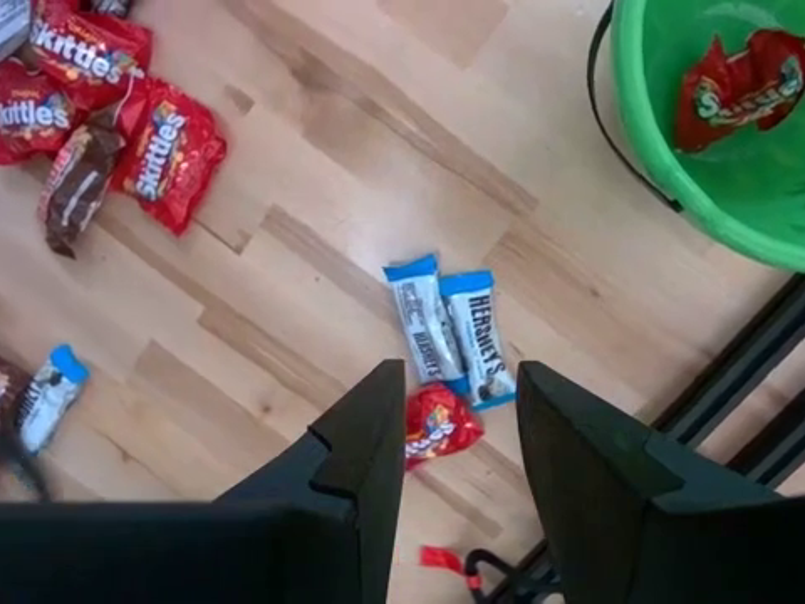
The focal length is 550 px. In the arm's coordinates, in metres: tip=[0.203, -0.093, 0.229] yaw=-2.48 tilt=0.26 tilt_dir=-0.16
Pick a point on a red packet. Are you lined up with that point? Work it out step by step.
Red packet: at (440, 426)
Going straight down, the gripper lands at: (508, 264)
Offset right in the picture ~ -0.039 m
Offset up in the picture ~ -0.100 m
Picture right, in the arm's axes = (cos(yaw), sin(yaw)) = (cos(-2.48), sin(-2.48)) = (-0.789, -0.614)
Picture up, in the arm's axes = (-sin(yaw), cos(yaw)) = (0.614, -0.789)
Move = offset right * picture right + offset up * picture up = -0.039 * (-0.789, -0.614) + (-0.100) * (0.614, -0.789) = (-0.031, 0.103) m
Goal = tip + move = (0.203, -0.093) + (-0.031, 0.103) = (0.172, 0.010) m
Distance to move = sqrt((-0.031)**2 + 0.103**2) = 0.108 m
Lined up (within 0.02 m)? 0.108 >= 0.02, so no
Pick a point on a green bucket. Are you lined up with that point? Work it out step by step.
Green bucket: at (795, 151)
Going straight down, the gripper lands at: (508, 264)
Offset right in the picture ~ 0.156 m
Offset up in the picture ~ 0.066 m
Picture right, in the arm's axes = (cos(yaw), sin(yaw)) = (cos(-2.48), sin(-2.48)) = (-0.789, -0.614)
Picture up, in the arm's axes = (-sin(yaw), cos(yaw)) = (0.614, -0.789)
Move = offset right * picture right + offset up * picture up = 0.156 * (-0.789, -0.614) + 0.066 * (0.614, -0.789) = (-0.083, -0.148) m
Goal = tip + move = (0.203, -0.093) + (-0.083, -0.148) = (0.120, -0.241) m
Distance to move = sqrt((-0.083)**2 + (-0.148)**2) = 0.170 m
Lined up (within 0.02 m)? 0.170 >= 0.02, so no
